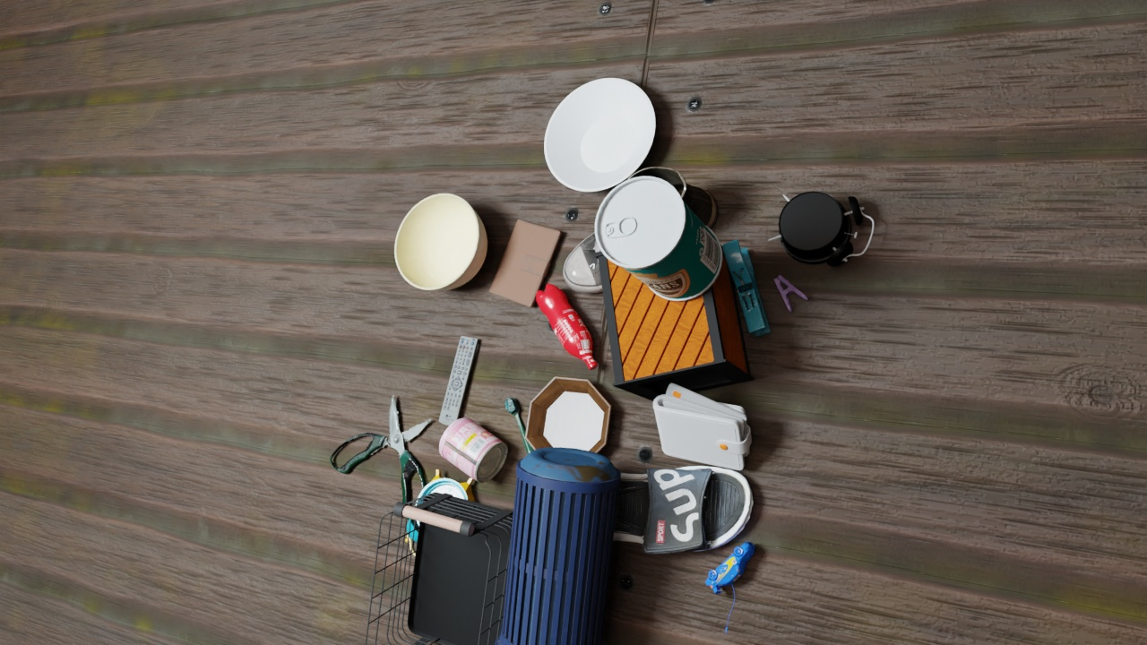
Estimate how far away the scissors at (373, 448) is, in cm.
126.5
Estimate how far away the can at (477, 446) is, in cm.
116.9
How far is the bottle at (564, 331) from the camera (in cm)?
115.8
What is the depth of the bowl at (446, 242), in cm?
125.7
